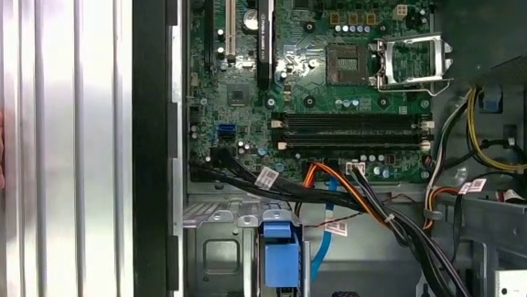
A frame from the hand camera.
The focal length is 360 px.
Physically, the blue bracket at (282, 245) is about 40 millimeters in length.
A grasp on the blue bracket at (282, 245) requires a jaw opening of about 22 millimeters.
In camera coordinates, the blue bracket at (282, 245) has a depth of 224 millimeters.
